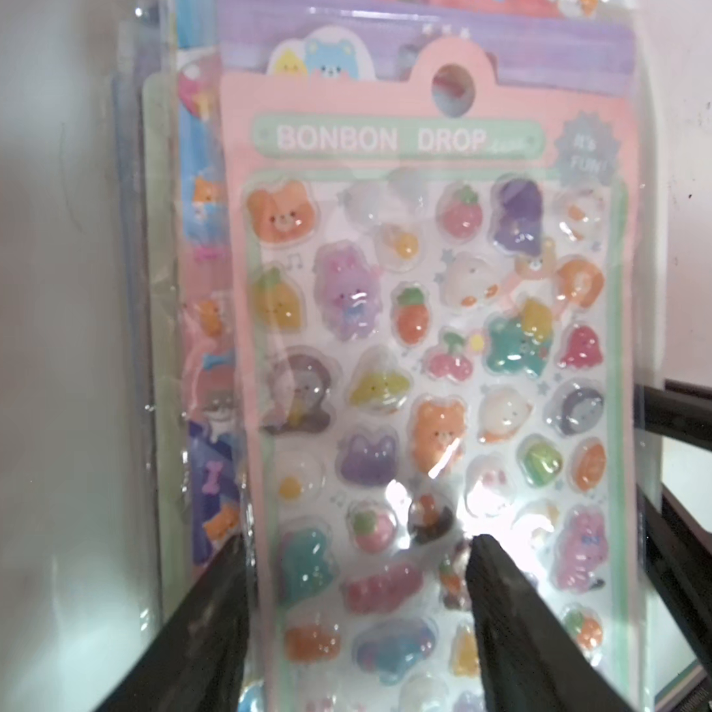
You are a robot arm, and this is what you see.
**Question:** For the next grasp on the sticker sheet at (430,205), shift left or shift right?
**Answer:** right

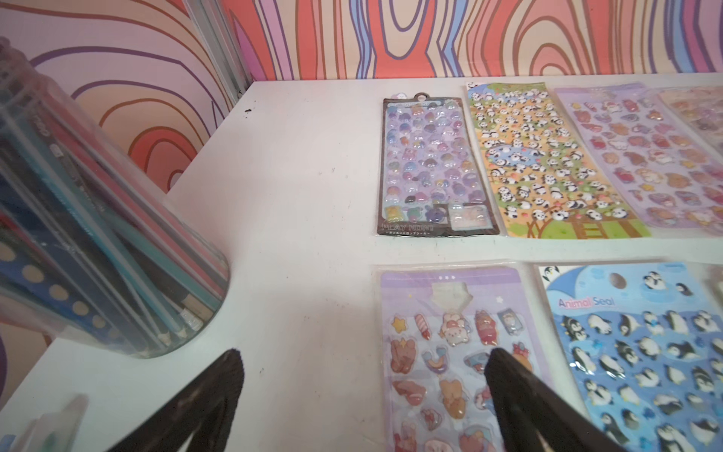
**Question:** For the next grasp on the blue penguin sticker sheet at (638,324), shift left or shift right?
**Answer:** right

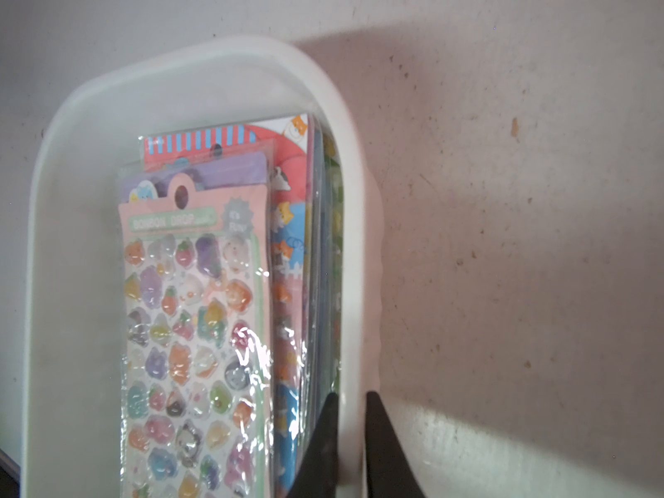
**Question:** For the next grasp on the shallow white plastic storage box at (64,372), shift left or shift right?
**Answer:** left

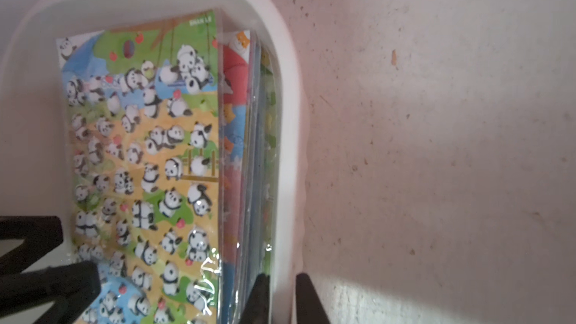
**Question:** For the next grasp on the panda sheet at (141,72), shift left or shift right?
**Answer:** left

